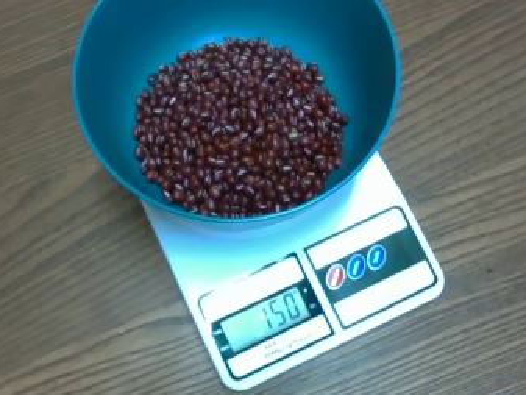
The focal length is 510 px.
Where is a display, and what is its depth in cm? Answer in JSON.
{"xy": [278, 313], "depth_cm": 31.3}
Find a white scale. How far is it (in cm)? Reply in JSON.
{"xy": [295, 281], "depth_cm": 31.4}
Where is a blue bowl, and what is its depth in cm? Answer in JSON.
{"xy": [159, 14], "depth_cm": 30.4}
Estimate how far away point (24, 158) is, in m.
0.362
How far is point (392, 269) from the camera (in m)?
0.316
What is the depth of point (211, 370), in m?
0.322
